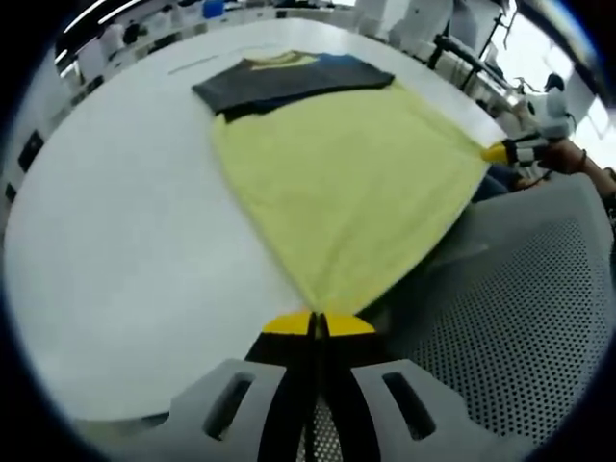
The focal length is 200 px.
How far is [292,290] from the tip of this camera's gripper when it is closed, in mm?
19

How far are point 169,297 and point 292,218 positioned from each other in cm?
11.7

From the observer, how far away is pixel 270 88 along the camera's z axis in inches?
9.47

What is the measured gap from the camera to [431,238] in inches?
6.47

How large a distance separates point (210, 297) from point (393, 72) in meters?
0.530

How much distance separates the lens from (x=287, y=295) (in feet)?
0.437

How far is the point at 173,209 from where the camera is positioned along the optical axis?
15.2 centimetres

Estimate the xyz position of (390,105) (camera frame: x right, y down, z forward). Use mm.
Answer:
(115, -188, 259)

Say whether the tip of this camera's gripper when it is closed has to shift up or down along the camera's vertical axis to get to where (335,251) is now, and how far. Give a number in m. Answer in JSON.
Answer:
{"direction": "up", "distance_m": 0.033}

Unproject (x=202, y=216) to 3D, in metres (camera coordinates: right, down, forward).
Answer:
(-0.094, -0.010, 0.152)

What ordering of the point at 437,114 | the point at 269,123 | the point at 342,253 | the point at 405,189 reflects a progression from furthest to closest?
the point at 437,114 > the point at 269,123 > the point at 405,189 > the point at 342,253

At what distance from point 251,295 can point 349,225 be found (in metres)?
0.091

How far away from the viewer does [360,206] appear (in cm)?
16.9

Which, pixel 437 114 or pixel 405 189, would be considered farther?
pixel 437 114

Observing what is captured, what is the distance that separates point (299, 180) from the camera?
0.175 metres

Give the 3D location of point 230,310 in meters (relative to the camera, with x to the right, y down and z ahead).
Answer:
(-0.058, 0.057, 0.124)

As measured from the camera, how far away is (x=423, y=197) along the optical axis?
0.600ft

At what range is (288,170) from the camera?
0.586 feet

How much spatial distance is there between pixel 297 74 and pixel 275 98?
0.101 metres

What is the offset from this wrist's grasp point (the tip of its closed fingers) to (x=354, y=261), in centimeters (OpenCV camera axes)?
(3.1, -2.5, 2.4)

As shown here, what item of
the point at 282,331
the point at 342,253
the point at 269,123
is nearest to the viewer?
the point at 282,331

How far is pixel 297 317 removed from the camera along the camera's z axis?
4.16 inches

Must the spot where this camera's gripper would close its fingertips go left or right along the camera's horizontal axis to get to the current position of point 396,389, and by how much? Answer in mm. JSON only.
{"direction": "right", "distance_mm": 31}

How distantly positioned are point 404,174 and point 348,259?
113 mm

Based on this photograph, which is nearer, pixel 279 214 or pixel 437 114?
pixel 279 214

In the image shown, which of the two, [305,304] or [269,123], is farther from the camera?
[269,123]

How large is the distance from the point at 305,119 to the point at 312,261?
0.166m
